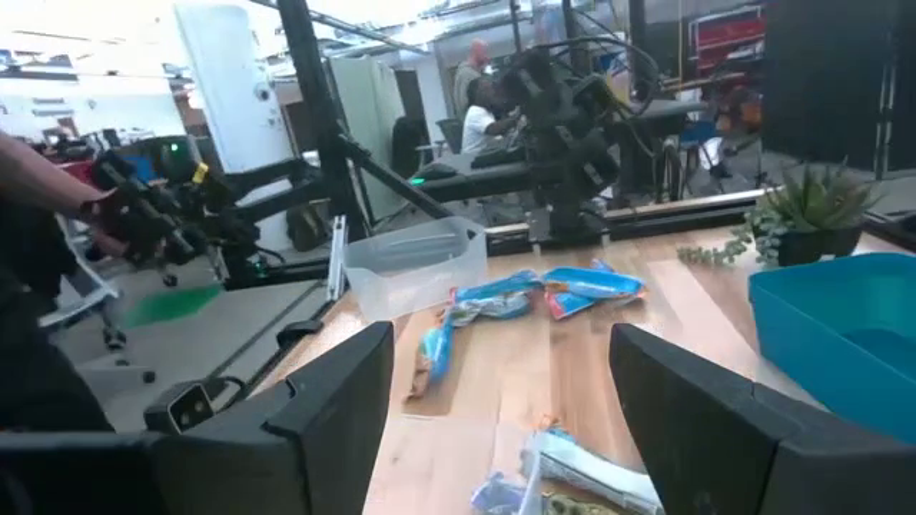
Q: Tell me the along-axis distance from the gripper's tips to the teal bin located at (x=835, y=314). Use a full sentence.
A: To be level with the teal bin located at (x=835, y=314), the gripper must still advance 0.26 m.
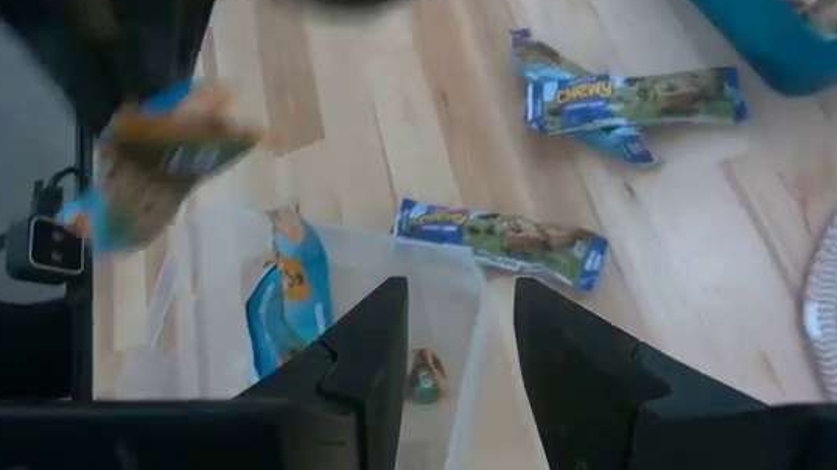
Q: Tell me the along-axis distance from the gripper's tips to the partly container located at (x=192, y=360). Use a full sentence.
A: To be level with the partly container located at (x=192, y=360), the gripper must still advance 0.21 m.
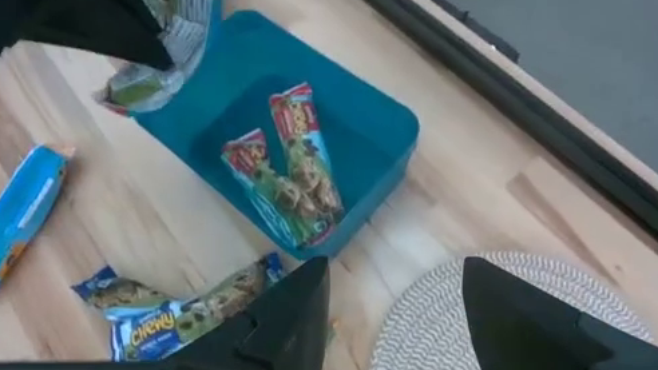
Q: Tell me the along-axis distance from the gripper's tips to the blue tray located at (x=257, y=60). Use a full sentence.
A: To be level with the blue tray located at (x=257, y=60), the gripper must still advance 0.30 m.
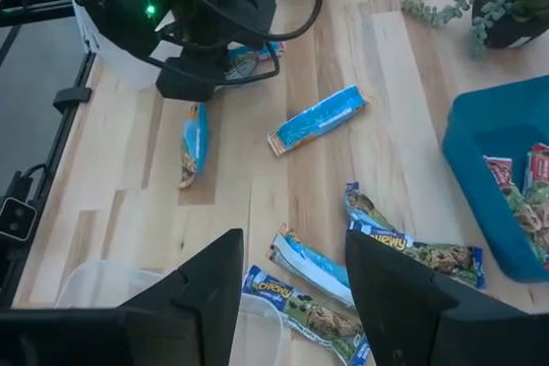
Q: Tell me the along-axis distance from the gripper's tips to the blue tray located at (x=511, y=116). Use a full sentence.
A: To be level with the blue tray located at (x=511, y=116), the gripper must still advance 0.27 m.
